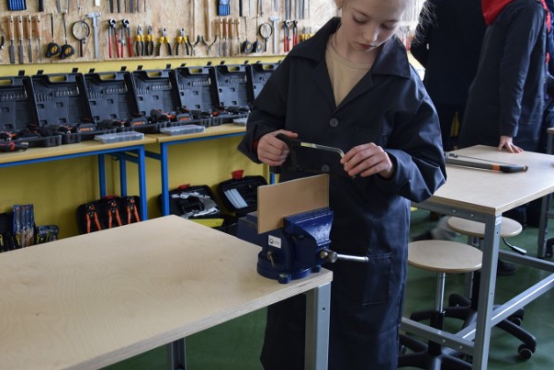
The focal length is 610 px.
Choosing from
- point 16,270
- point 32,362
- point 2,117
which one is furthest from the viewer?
point 2,117

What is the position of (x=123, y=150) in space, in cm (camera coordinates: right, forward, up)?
(-79, 317, 18)

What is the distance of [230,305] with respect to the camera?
1.12m

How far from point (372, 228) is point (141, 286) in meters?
0.52

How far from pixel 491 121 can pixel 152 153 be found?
1.82 m

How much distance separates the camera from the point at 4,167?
10.7 ft

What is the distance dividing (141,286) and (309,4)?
3.64 m

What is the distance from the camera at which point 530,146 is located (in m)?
2.94

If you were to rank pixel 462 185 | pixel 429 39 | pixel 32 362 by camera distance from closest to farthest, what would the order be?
pixel 32 362
pixel 462 185
pixel 429 39

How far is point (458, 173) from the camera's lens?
2.26 m

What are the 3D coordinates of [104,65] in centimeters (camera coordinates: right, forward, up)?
(-101, 358, 70)

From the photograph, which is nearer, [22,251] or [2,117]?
[22,251]

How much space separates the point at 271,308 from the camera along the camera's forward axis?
1.48m

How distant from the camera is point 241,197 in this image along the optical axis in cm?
415

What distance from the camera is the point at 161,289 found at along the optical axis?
1.19 m

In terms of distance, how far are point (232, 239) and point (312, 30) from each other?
3.34 m

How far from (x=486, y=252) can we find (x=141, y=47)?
8.23ft

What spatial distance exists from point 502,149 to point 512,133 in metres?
0.09

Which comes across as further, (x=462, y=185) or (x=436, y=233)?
(x=436, y=233)

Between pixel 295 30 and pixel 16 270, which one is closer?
pixel 16 270

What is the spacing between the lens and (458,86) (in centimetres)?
381

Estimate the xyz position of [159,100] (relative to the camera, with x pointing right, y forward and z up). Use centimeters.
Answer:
(-72, 375, 52)

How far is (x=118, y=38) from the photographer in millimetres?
3583
